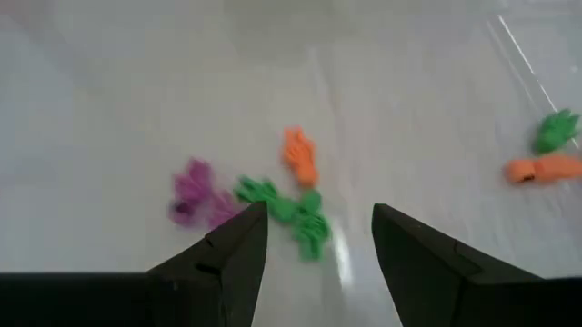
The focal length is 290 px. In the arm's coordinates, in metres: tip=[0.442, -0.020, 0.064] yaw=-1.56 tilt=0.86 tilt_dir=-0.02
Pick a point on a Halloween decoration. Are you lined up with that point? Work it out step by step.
Halloween decoration: pixel (286, 202)
Where the gripper would land, going straight down: (309, 245)
Error right in the image ≈ -0.012 m
Error up in the image ≈ 0.022 m
Image right, in the arm's axes = (cos(yaw), sin(yaw)) = (cos(-1.56), sin(-1.56)) = (0.011, -1.000)
Image up, in the arm's axes = (-sin(yaw), cos(yaw)) = (1.000, 0.011)
Move = error right × image right + error up × image up = -0.012 × (0.011, -1.000) + 0.022 × (1.000, 0.011) = (0.022, 0.012) m
Target = tip + move = (0.442, -0.020) + (0.022, 0.012) = (0.464, -0.008) m
Distance to move = √(0.022² + 0.012²) = 0.025 m
Lined up (within 0.02 m)? 0.025 ≥ 0.02, so no
